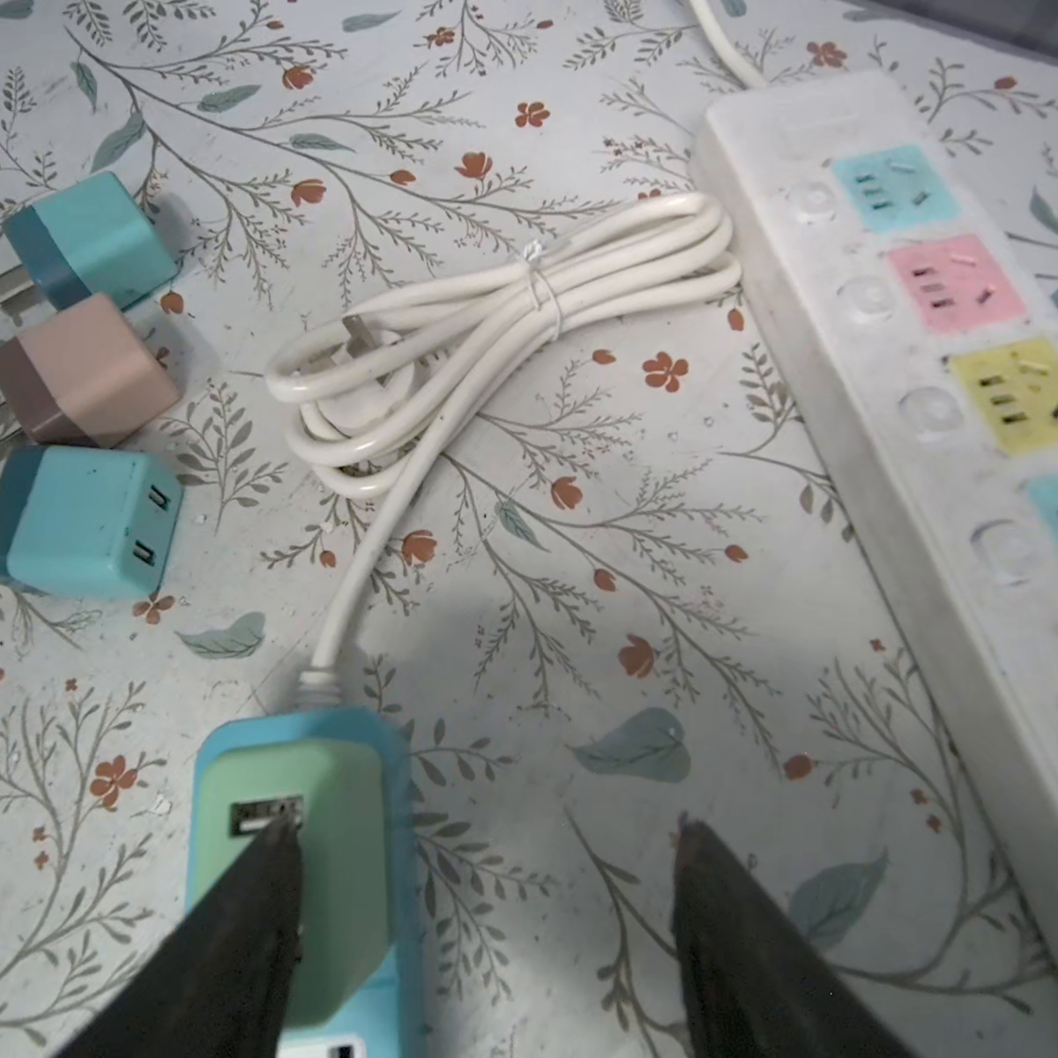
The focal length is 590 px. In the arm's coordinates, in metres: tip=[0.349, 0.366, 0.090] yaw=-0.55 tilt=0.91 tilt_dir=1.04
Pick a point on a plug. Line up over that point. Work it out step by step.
Plug: at (88, 244)
Going straight down, the gripper lands at: (490, 836)
Gap right in the image ~ -0.145 m
Gap up in the image ~ 0.183 m
Image right, in the arm's axes = (cos(yaw), sin(yaw)) = (cos(-0.55), sin(-0.55)) = (0.853, -0.523)
Image up, in the arm's axes = (-sin(yaw), cos(yaw)) = (0.523, 0.853)
Move = gap right * image right + gap up * image up = -0.145 * (0.853, -0.523) + 0.183 * (0.523, 0.853) = (-0.028, 0.232) m
Target = tip + move = (0.349, 0.366) + (-0.028, 0.232) = (0.321, 0.598) m
Distance to move = sqrt((-0.028)**2 + 0.232**2) = 0.234 m
Lined up before moving (within 0.02 m)? 0.234 >= 0.02, so no
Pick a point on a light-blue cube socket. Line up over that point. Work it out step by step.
Light-blue cube socket: at (76, 534)
Going straight down, the gripper lands at: (490, 836)
Gap right in the image ~ -0.121 m
Gap up in the image ~ 0.076 m
Image right, in the arm's axes = (cos(yaw), sin(yaw)) = (cos(-0.55), sin(-0.55)) = (0.853, -0.523)
Image up, in the arm's axes = (-sin(yaw), cos(yaw)) = (0.523, 0.853)
Move = gap right * image right + gap up * image up = -0.121 * (0.853, -0.523) + 0.076 * (0.523, 0.853) = (-0.063, 0.128) m
Target = tip + move = (0.349, 0.366) + (-0.063, 0.128) = (0.286, 0.494) m
Distance to move = sqrt((-0.063)**2 + 0.128**2) = 0.143 m
Lined up before moving (within 0.02 m)? 0.143 >= 0.02, so no
